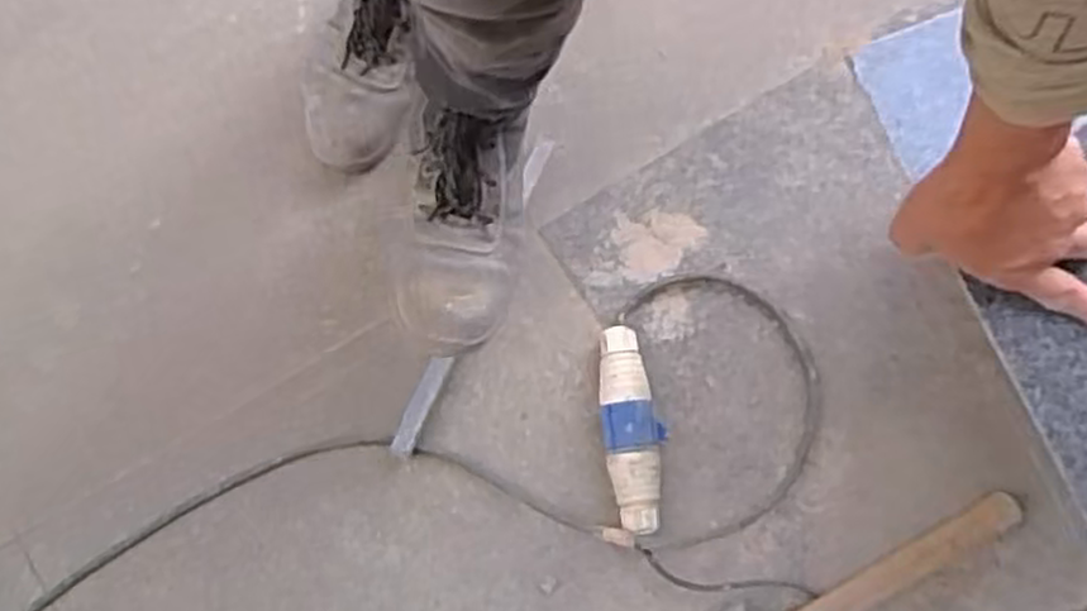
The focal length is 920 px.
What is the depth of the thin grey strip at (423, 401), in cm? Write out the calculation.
Edge pixels: (445, 356), (397, 456)
Physical size ≈ 10.7 cm
Size in the image = √((445 − 397)² + (456 − 356)²) = 111 px
Distance from the camera = focal length × physical size ÷ size in the image = 920 × 10.7 ÷ 111 = 88.7 cm
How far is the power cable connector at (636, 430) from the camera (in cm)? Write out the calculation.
Edge pixels: (617, 324), (649, 536)
Physical size ≈ 20.6 cm
Size in the image = √((649 − 617)² + (536 − 324)²) = 214 px
Distance from the camera = focal length × physical size ÷ size in the image = 920 × 20.6 ÷ 214 = 88.6 cm
